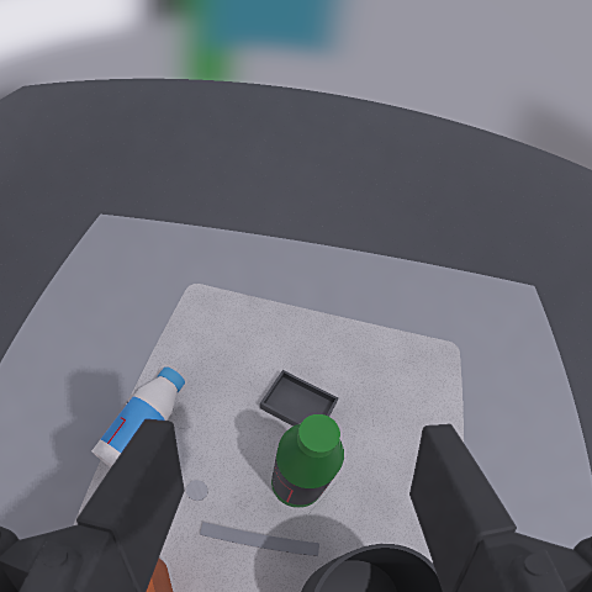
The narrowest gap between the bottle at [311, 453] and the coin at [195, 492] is 6.6cm.
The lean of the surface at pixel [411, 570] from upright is 2 degrees.
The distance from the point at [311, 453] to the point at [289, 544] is 14.2cm.
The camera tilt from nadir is 43 degrees.
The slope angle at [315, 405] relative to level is 0 degrees.
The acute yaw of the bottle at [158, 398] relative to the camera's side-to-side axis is 66 degrees.
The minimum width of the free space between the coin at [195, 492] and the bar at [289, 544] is 2.3cm.
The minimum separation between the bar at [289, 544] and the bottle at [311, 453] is 3.5cm.
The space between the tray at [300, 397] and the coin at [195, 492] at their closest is 10.7cm.
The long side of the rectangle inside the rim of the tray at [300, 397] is 6.8cm.
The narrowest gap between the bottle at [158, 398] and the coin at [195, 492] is 5.5cm.
